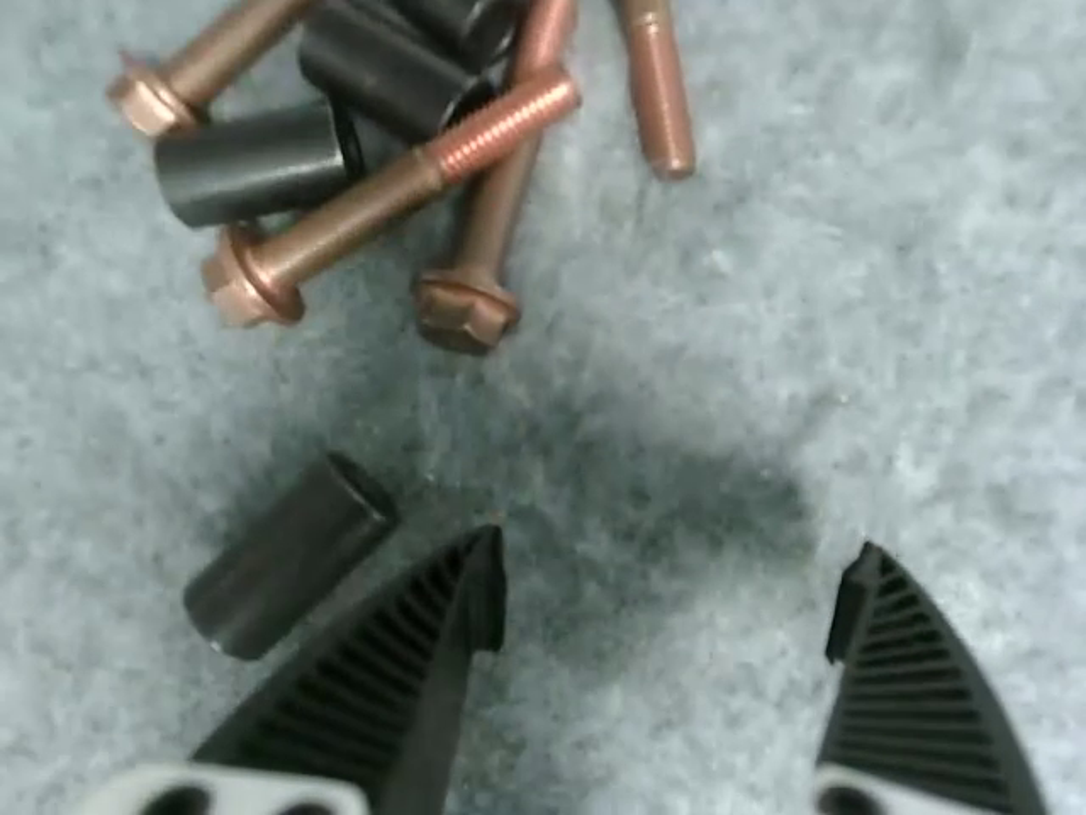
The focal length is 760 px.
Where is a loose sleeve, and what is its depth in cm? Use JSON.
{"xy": [279, 557], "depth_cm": 12.7}
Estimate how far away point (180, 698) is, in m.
0.14
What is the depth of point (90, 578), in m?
0.14
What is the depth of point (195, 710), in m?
0.13
